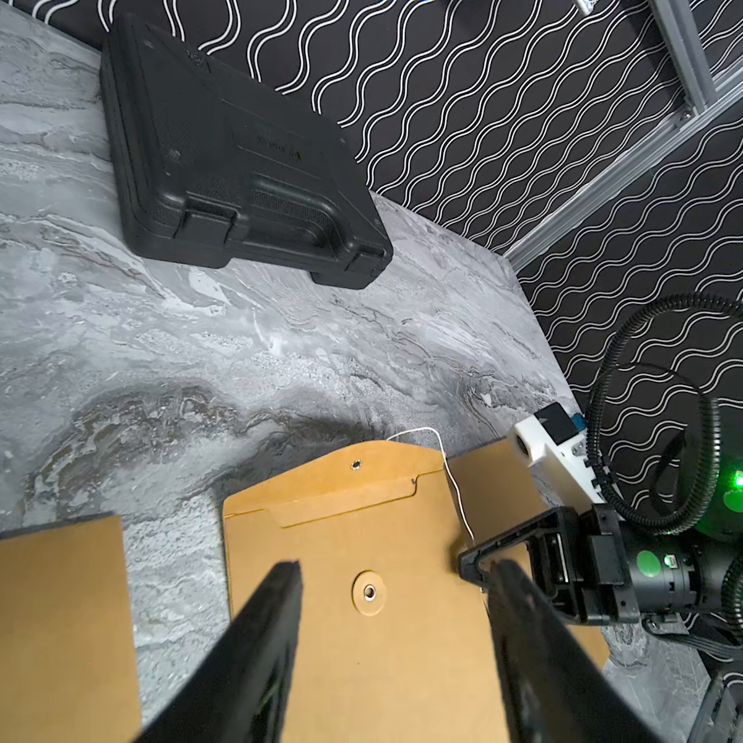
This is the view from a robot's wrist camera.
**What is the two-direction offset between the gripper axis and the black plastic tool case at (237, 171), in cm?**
12.0 cm to the left and 6.0 cm up

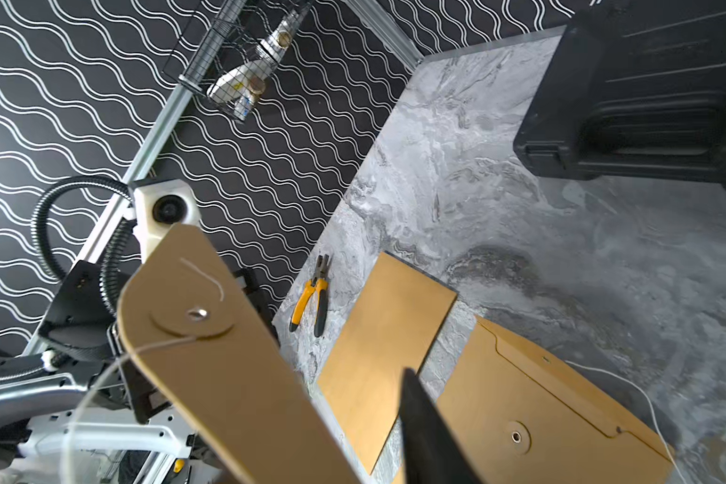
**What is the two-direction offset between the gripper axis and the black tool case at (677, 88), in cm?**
27.6 cm to the right and 5.4 cm up

